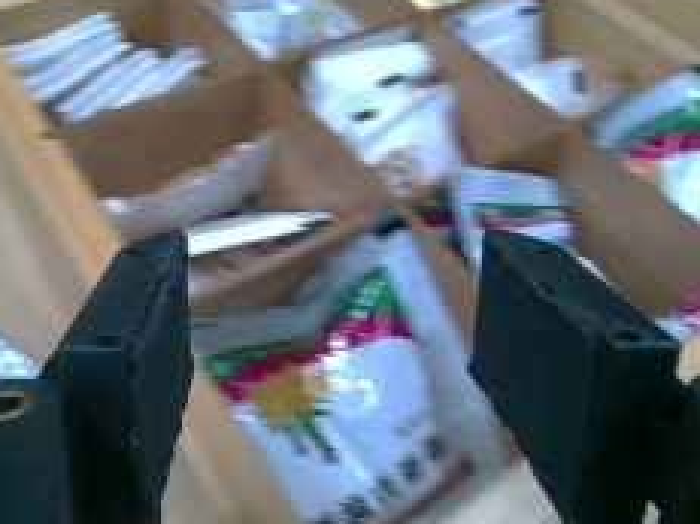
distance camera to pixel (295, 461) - 0.153 metres
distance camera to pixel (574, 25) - 0.271 metres
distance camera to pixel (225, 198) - 0.220 metres
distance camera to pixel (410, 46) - 0.239 metres
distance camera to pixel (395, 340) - 0.171 metres
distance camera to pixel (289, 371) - 0.161 metres
